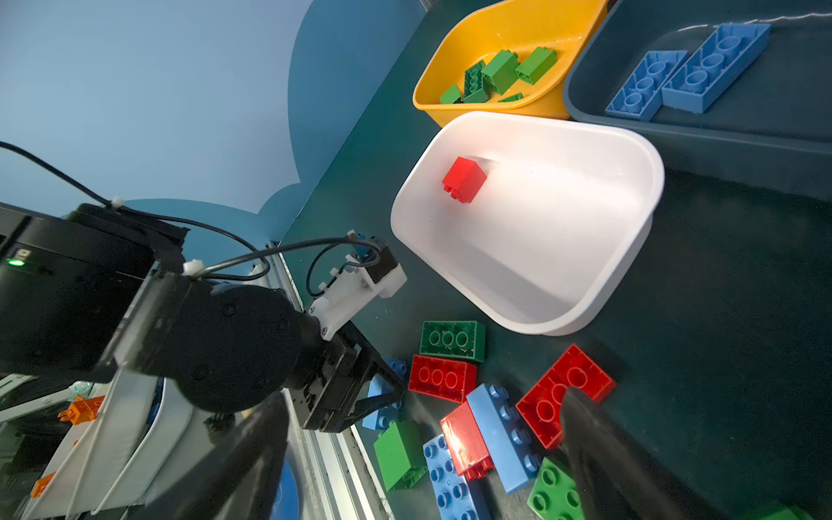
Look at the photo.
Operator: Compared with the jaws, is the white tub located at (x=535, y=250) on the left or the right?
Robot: right
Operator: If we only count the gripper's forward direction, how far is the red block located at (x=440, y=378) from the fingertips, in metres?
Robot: 0.131 m
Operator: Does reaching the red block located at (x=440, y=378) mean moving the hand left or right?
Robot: right
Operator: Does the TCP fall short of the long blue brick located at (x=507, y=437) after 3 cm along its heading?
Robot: yes
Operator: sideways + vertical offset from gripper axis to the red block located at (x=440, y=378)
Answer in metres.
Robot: 0.023 m to the right / 0.149 m down
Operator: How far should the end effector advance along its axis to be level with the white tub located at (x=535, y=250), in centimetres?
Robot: 18.8 cm
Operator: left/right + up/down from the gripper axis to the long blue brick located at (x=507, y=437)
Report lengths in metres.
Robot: 0.065 m to the right / 0.125 m down
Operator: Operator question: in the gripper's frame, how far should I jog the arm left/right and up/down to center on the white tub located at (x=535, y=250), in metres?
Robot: 0.118 m to the right / 0.051 m down
